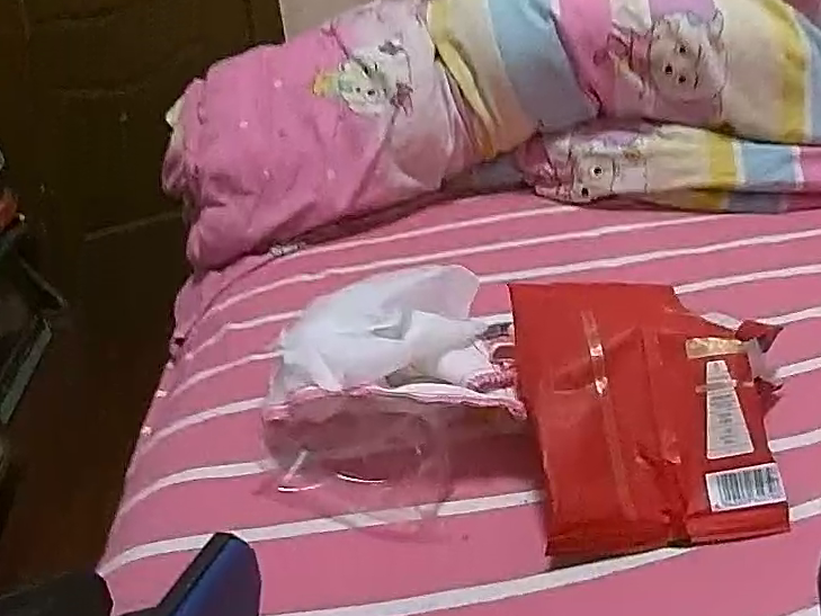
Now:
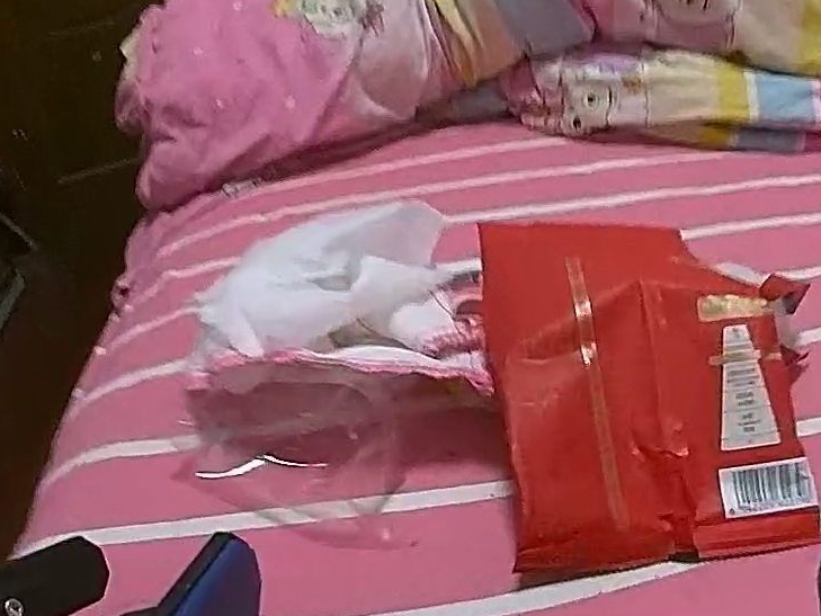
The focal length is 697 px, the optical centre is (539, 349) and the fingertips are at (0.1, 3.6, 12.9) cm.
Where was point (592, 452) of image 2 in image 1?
[606, 462]
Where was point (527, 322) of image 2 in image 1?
[552, 362]
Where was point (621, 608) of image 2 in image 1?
[631, 581]
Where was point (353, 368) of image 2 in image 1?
[415, 400]
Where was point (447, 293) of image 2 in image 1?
[484, 341]
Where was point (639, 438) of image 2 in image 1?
[642, 450]
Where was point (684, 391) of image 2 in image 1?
[677, 413]
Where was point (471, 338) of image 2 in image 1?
[506, 376]
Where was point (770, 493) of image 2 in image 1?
[747, 492]
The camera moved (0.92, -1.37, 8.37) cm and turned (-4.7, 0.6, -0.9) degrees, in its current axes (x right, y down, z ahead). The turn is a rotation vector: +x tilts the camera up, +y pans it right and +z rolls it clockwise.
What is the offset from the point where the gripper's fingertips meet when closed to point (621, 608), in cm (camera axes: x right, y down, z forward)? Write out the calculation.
Match in image 1: (631, 581)
Lens distortion: small
With the camera's turn undone = (631, 581) rotated by (4.7, -0.6, 0.9) degrees = (618, 520)
Shift in y = 520 − 608 = -88 px
Pixels from centre = 520 − 349 = 171 px
Depth = (focal length × move down − pixels from centre × move ahead) ÷ shift = (697 × (-1.37) − 171 × 8.37) ÷ (-88) = (-954.89 − 1431.27) ÷ (-88) = -2386.16 ÷ (-88) = 27.1 cm
Right of the camera ≈ 3.4 cm
Down from the camera ≈ 10.6 cm
Offset = (right, down, depth) − fingertips = (3.4, 10.6, 27.1) − (0.1, 3.6, 12.9) = (3.3, 7.0, 14.2) cm
Would the fingertips close on that exact spot? no
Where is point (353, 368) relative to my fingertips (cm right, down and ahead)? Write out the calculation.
Match in image 1: (415, 400)
Lens distortion: too large to triangulate
Depth by eye ≈ 31.2 cm
Right of the camera ≈ -8.5 cm
Down from the camera ≈ 0.9 cm
Offset = (right, down, depth) − fingertips = (-8.5, 0.9, 31.2) − (0.1, 3.6, 12.9) = (-8.6, -2.7, 18.3) cm
Would the fingertips close on that exact spot? no
